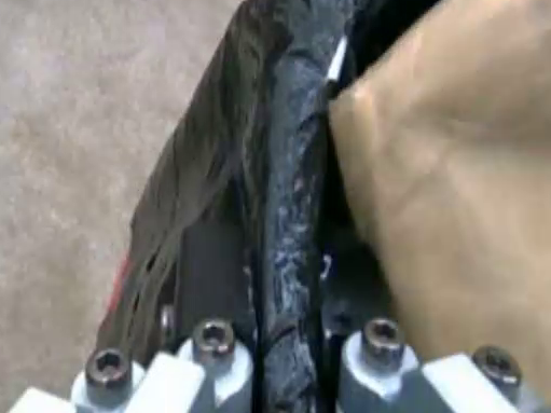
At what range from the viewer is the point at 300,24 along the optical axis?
117mm

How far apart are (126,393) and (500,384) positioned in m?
0.059

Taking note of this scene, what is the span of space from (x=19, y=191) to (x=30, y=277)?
3.27 inches

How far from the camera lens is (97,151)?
62.6 cm

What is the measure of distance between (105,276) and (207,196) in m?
0.449

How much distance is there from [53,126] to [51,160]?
0.043 metres

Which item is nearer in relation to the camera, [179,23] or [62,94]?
[62,94]

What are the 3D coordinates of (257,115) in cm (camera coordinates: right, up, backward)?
(-0.4, 1.5, -11.4)

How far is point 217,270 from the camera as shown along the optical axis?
0.335 ft

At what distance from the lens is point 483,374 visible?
0.086m

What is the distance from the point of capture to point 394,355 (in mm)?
87

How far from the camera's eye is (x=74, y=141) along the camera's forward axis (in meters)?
0.612

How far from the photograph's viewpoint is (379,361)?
0.285 ft

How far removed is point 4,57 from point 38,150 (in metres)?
0.117

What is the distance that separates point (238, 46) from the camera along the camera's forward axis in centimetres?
13.1

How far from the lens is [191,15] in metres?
0.922

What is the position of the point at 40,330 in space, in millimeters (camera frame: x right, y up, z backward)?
(-220, -87, -468)

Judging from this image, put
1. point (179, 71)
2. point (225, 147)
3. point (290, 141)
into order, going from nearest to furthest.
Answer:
1. point (290, 141)
2. point (225, 147)
3. point (179, 71)

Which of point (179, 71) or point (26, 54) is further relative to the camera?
point (179, 71)

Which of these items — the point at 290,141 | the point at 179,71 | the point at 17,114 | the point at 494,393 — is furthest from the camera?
the point at 179,71

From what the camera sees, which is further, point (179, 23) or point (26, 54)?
point (179, 23)

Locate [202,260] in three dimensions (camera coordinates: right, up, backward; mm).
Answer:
(-15, -8, -104)
